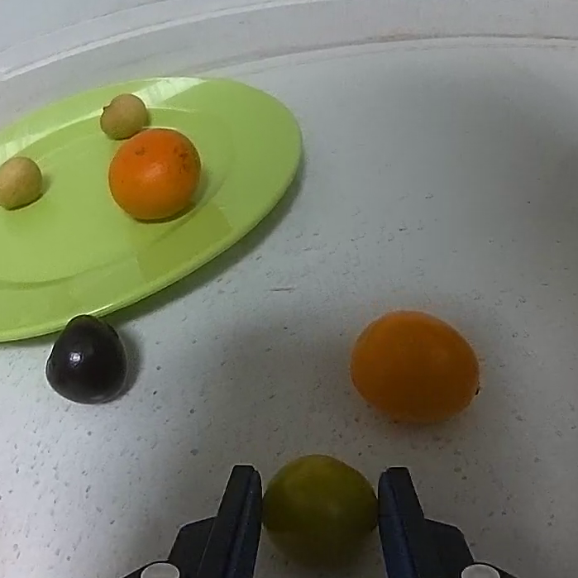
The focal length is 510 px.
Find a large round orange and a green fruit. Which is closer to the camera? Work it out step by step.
Large round orange: at (414, 368), depth ≈ 13.4 cm
Green fruit: at (317, 509), depth ≈ 11.2 cm
Depths: 11.2 < 13.4
Answer: green fruit
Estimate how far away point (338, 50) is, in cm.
35.8
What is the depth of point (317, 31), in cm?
34.7
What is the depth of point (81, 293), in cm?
17.1
